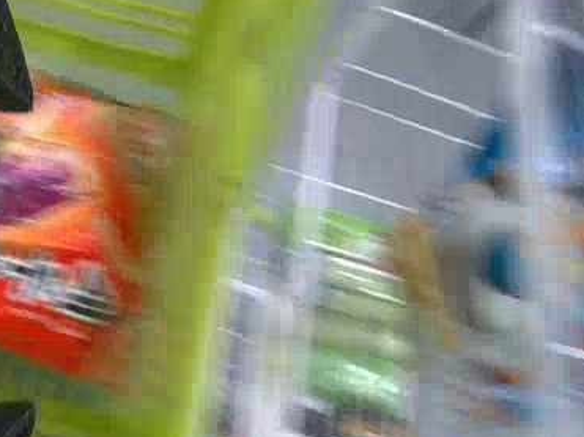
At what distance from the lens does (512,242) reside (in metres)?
0.438

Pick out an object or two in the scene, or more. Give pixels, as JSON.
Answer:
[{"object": "red-orange snack bag", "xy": [0, 227]}]

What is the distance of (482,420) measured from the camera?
1.566 ft

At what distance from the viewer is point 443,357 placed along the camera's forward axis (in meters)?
0.463

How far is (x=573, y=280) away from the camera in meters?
0.399

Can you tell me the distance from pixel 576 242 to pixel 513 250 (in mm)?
43

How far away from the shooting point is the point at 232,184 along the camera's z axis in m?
0.238

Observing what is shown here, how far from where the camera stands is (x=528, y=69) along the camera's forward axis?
0.909 feet

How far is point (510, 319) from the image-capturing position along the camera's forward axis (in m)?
0.423

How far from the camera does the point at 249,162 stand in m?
0.241

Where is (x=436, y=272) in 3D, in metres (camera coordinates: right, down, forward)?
(0.112, 0.043, 0.482)

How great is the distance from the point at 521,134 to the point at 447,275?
226 mm

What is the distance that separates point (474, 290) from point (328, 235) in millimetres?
354

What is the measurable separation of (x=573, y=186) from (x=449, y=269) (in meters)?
0.106

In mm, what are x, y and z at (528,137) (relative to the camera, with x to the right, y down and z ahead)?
(96, -33, 258)
